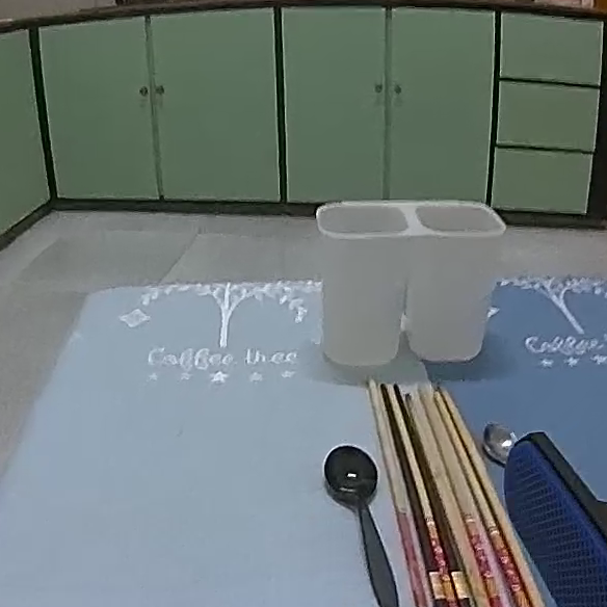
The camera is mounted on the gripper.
Where in the image can you see the white two-compartment utensil holder?
=> <410, 283>
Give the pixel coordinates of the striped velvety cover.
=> I don't see any striped velvety cover in this image.
Where in the image can you see a light blue mat?
=> <144, 589>
Estimate the camera's range to the black spoon. Roughly is fine.
=> Maybe 14 inches.
